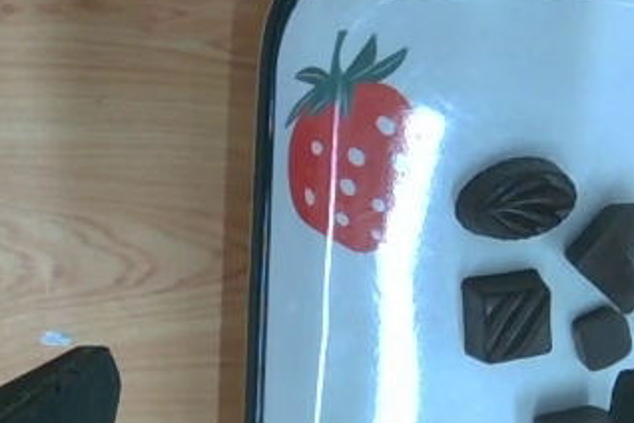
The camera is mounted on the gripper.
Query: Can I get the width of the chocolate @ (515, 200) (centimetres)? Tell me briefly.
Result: It's about 2.4 centimetres across.
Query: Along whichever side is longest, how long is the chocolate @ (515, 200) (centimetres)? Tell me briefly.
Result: Maybe 3.6 centimetres.
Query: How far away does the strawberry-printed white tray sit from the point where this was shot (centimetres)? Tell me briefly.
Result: I'd say 25.6 centimetres.
